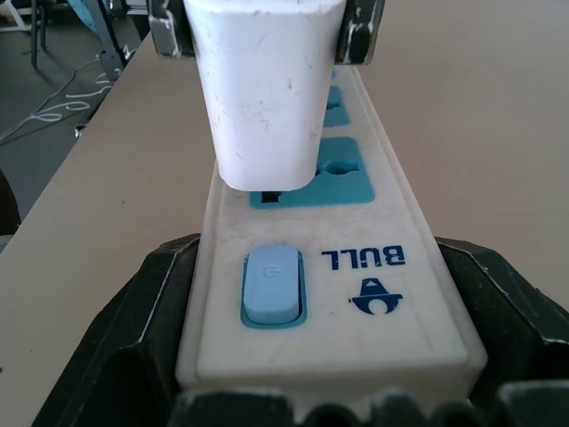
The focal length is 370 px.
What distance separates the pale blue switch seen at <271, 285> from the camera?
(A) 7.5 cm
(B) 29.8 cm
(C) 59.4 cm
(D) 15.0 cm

A

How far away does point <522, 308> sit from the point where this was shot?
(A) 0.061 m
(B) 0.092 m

A

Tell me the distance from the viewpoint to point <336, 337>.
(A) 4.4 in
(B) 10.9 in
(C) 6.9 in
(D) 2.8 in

D

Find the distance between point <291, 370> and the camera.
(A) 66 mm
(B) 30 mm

A

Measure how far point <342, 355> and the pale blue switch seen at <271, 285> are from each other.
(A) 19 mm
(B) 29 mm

A

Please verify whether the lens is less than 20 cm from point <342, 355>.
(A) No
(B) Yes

B

